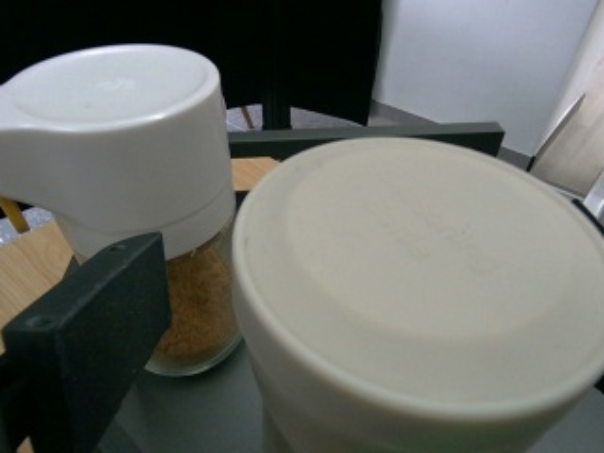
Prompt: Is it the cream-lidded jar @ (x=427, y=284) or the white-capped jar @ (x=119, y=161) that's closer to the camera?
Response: The cream-lidded jar is closest.

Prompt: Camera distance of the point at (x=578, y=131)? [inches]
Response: The point at (x=578, y=131) sits about 77.7 in away.

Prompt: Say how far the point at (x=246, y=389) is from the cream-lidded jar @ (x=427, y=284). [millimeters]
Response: About 149 mm.

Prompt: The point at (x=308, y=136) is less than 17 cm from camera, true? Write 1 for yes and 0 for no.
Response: 0

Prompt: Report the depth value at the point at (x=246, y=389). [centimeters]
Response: The depth is 18.3 cm.

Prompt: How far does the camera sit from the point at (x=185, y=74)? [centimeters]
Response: The point at (x=185, y=74) sits about 11.9 cm away.

